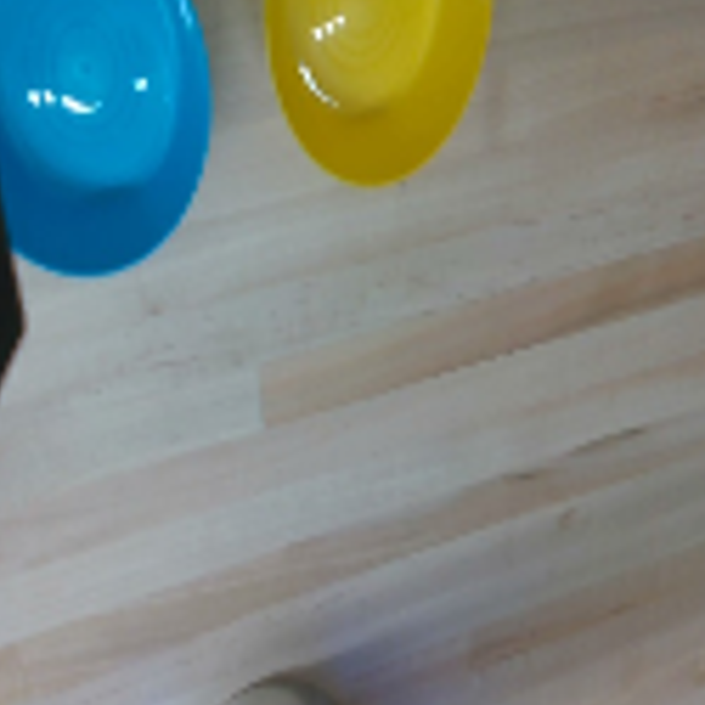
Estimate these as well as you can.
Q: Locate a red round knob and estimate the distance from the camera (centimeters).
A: I don't see any red round knob in this image.
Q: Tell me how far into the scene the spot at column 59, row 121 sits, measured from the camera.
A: approximately 36.1 centimeters
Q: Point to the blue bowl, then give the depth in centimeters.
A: column 93, row 121, 36.5 centimeters
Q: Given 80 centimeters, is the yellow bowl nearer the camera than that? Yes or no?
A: yes
